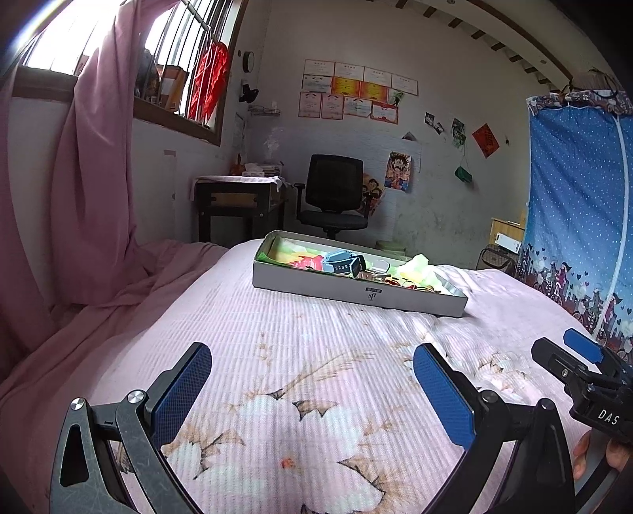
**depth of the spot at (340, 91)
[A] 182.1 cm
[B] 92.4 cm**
A

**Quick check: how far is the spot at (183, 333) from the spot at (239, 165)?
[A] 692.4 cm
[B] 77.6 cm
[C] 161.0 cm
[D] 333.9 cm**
C

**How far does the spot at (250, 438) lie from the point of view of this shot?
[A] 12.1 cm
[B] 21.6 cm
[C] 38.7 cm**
A

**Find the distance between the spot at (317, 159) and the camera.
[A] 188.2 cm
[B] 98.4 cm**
A

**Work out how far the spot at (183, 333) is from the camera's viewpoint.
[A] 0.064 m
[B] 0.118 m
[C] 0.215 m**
C

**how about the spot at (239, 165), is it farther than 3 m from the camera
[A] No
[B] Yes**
A

